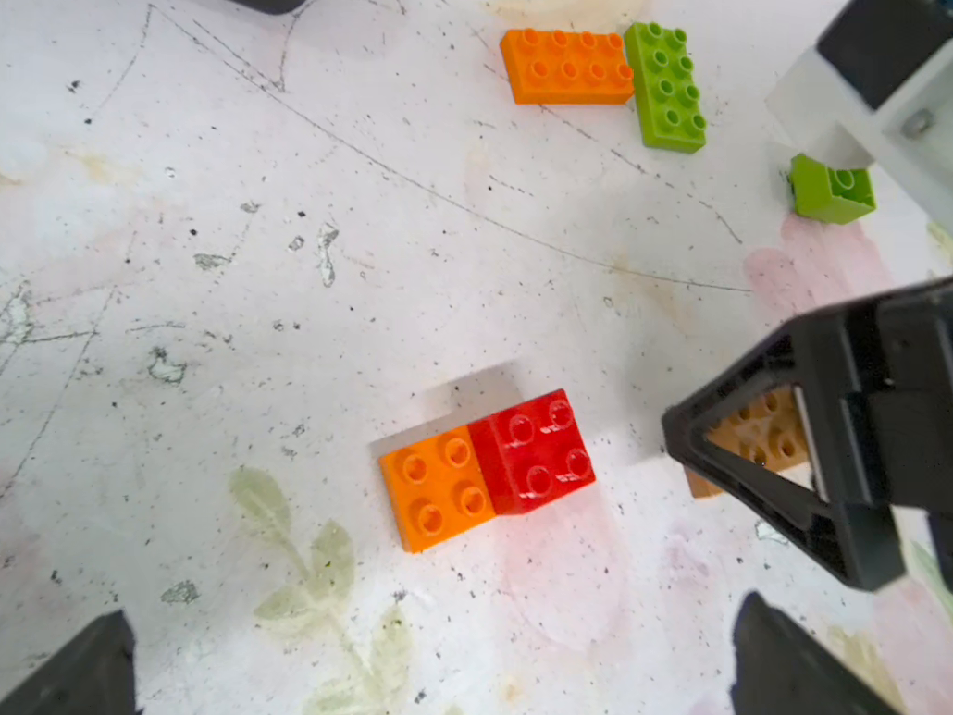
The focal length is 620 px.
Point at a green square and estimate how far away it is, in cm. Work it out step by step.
Position in the image: (669, 113)
Opposite edges: (652, 23), (679, 151)
Size in the image = √((679 − 652)² + (151 − 23)²) = 131 px
True size ≈ 6.4 cm
Distance = focal length × true size / size in the image = 620 × 6.4 / 131 = 30.3 cm
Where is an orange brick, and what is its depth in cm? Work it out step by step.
Position in the image: (435, 483)
Opposite edges: (393, 505), (482, 475)
Size in the image = √((482 − 393)² + (505 − 475)²) = 94 px
True size ≈ 3.3 cm
Distance = focal length × true size / size in the image = 620 × 3.3 / 94 = 21.8 cm
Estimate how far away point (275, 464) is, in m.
0.206
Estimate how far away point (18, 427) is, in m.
0.184
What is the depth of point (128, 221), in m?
0.212
